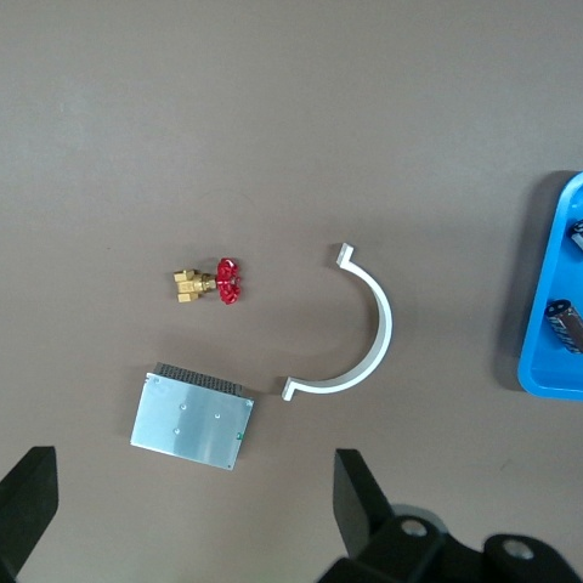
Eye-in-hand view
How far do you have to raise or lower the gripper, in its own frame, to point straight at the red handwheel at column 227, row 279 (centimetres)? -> up: 4.9 centimetres
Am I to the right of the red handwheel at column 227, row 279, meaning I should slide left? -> no
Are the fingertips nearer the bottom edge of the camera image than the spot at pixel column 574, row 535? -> no
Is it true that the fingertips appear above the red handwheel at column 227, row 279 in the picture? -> no
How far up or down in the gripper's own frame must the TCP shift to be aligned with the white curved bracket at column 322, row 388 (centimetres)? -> down: 8.2 centimetres
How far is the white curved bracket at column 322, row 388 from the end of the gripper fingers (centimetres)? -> 42.2 centimetres
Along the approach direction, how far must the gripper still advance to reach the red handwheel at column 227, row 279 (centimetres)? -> 35.8 centimetres
